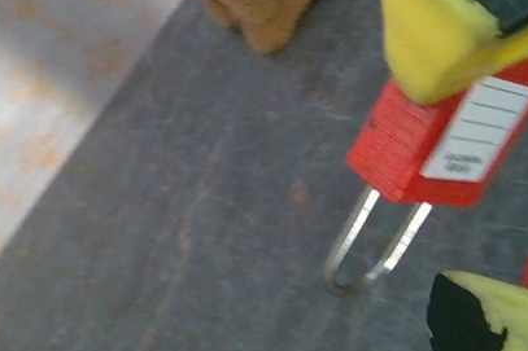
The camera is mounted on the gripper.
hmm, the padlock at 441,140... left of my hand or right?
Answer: right
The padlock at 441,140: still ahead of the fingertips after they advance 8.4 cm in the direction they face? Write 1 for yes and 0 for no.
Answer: 0
